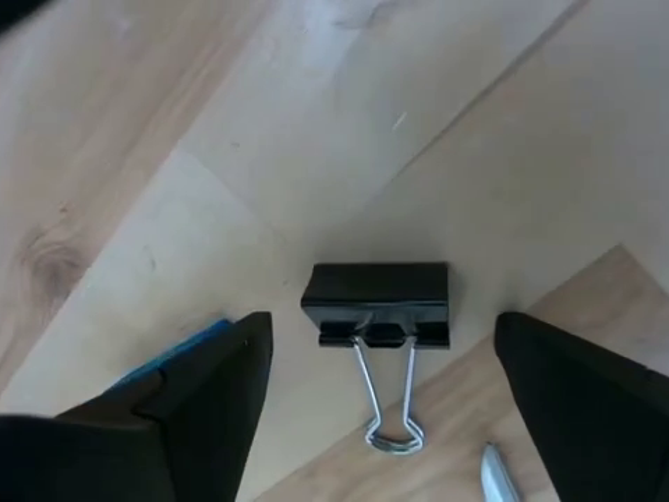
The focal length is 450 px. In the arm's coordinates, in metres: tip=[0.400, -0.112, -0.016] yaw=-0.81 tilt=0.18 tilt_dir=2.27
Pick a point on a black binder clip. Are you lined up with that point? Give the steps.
Black binder clip: pixel (375, 306)
Spot straight below the gripper: (391, 333)
Error right in the picture: about -0.002 m
Error up in the picture: about 0.015 m
Picture right, in the arm's axes = (cos(yaw), sin(yaw)) = (cos(-0.81), sin(-0.81)) = (0.689, -0.724)
Picture up, in the arm's axes = (-sin(yaw), cos(yaw)) = (0.724, 0.689)
Move = error right * picture right + error up * picture up = -0.002 * (0.689, -0.724) + 0.015 * (0.724, 0.689) = (0.009, 0.012) m
New position = tip + move = (0.400, -0.112) + (0.009, 0.012) = (0.409, -0.100) m
Distance to move = sqrt(0.009^2 + 0.012^2) = 0.015 m
Lined up (within 0.02 m)? 0.015 < 0.02, so yes
